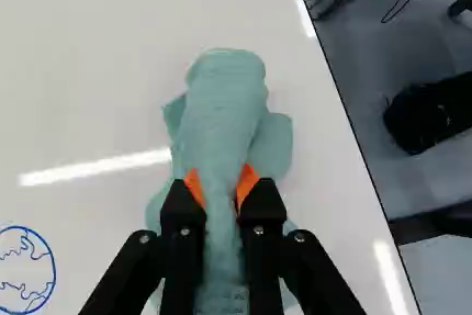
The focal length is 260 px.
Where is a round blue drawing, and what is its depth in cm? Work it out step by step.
Position in the image: (18, 268)
Edge pixels: (17, 226), (17, 314)
Apparent span = 314 - 226 = 88 px
Physical span ≈ 8.5 cm
Depth = focal length * physical span / apparent span = 260 * 8.5 / 88 = 25.1 cm
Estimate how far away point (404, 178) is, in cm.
103.8
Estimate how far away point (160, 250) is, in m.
0.121
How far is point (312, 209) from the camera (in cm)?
27.4
